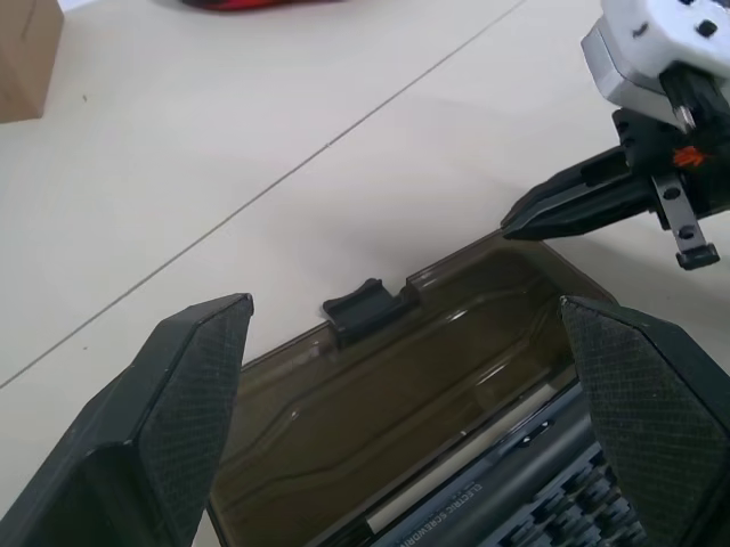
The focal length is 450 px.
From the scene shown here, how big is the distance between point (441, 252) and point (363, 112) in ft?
0.545

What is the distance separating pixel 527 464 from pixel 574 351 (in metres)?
0.095

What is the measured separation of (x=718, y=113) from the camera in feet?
0.461

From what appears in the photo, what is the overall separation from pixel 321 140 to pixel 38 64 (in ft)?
0.880

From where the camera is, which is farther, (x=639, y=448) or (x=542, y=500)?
(x=542, y=500)

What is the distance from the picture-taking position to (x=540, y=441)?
7.01 inches

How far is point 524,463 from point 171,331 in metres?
0.150

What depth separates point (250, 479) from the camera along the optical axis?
0.179m

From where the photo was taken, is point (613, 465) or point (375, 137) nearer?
point (613, 465)

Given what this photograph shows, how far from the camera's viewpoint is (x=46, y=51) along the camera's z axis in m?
0.410

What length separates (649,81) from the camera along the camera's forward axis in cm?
15.0

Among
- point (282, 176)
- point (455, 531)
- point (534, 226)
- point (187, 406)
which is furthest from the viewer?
point (282, 176)

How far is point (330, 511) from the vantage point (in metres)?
0.171

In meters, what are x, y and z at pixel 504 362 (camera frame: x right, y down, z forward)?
(0.066, 0.039, 0.210)

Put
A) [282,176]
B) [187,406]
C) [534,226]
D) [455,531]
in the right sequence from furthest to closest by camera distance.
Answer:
[282,176] > [534,226] > [455,531] > [187,406]

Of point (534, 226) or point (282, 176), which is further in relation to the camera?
point (282, 176)

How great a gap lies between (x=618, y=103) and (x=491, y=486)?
0.151 meters

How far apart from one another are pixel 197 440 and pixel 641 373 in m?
0.073

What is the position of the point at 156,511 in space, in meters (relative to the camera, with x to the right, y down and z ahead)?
(-0.028, 0.031, 0.060)

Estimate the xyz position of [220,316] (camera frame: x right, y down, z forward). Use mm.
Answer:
(-27, 7, 84)

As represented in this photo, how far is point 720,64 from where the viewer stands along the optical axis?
139 mm

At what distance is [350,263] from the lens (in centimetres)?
25.7

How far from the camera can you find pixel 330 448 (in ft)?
0.614
